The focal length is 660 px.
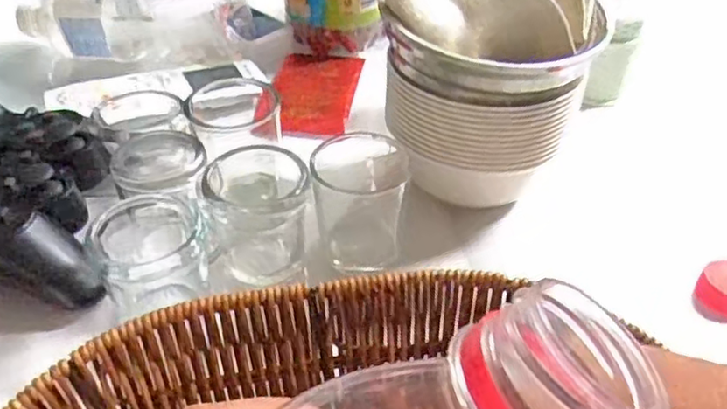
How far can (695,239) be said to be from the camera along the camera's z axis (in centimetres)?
61.7

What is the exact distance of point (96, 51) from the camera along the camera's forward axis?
0.54 metres

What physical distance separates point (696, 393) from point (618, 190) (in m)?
0.51

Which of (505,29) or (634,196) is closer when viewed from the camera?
(505,29)

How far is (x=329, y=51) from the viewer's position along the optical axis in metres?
0.58

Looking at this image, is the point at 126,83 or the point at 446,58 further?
the point at 126,83

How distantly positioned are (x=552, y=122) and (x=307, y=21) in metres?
0.27

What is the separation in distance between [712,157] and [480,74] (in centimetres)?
33.5

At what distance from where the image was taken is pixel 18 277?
1.109ft

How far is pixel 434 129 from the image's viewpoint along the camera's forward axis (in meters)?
0.39

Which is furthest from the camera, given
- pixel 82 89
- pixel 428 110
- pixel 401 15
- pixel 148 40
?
pixel 148 40

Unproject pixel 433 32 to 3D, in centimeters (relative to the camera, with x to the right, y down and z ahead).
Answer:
(3.7, -9.2, 35.2)

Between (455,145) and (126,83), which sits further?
(126,83)

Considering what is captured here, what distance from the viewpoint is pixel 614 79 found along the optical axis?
1.657 ft

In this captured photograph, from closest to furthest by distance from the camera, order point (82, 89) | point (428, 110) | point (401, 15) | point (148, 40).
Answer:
1. point (401, 15)
2. point (428, 110)
3. point (82, 89)
4. point (148, 40)

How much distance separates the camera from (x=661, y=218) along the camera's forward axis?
2.077ft

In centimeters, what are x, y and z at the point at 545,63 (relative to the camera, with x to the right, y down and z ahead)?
(9.8, -7.6, 35.4)

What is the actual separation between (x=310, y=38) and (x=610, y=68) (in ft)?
0.81

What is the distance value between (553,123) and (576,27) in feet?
0.17

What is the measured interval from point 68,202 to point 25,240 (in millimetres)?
34

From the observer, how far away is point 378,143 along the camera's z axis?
37.2 centimetres

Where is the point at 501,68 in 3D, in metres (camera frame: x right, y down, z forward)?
(0.075, -0.074, 0.357)

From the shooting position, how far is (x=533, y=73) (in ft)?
1.18
